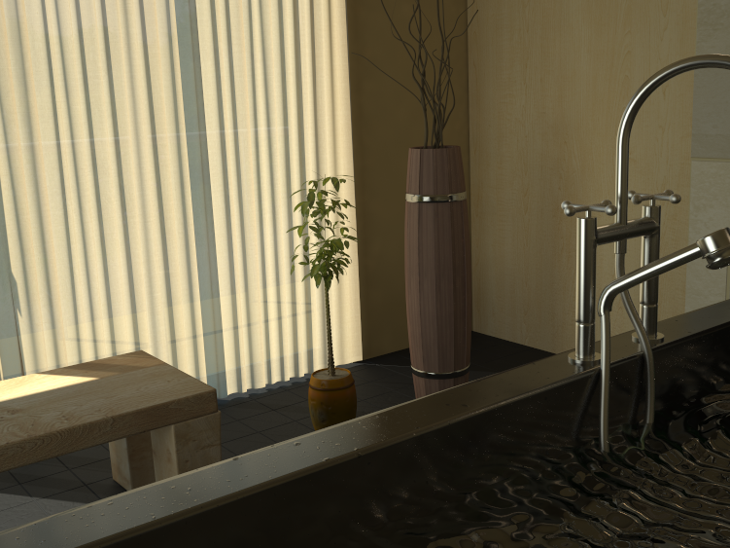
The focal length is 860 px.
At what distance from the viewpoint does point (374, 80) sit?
3.69 m

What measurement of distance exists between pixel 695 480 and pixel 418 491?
15.2 inches

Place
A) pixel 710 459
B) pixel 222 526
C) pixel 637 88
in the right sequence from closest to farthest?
pixel 222 526
pixel 710 459
pixel 637 88

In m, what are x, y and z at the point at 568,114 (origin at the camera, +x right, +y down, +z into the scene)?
(0.84, -0.66, 3.56)

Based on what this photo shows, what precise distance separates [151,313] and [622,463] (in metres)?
2.29

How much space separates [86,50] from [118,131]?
28 cm

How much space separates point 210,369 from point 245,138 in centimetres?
90

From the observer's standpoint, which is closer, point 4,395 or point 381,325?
point 4,395

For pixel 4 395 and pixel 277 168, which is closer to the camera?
pixel 4 395

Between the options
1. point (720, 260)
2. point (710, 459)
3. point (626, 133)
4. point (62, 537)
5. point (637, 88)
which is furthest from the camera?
point (637, 88)

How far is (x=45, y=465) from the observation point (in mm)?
2902

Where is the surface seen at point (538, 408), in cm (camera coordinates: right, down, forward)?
(25, 19, 123)

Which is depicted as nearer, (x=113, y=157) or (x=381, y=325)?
(x=113, y=157)

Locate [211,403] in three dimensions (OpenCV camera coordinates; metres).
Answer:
(-0.42, 0.35, 2.36)

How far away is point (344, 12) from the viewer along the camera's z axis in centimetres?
351

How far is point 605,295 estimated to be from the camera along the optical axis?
1291 mm

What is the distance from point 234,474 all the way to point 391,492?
0.21 metres

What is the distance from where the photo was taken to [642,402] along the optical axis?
1.38 meters

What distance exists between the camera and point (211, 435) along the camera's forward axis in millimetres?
2370

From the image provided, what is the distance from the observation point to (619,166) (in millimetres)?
1328

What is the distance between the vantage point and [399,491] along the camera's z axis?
3.57 feet

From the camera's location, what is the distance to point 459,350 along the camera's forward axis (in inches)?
122

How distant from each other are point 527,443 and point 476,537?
216 mm
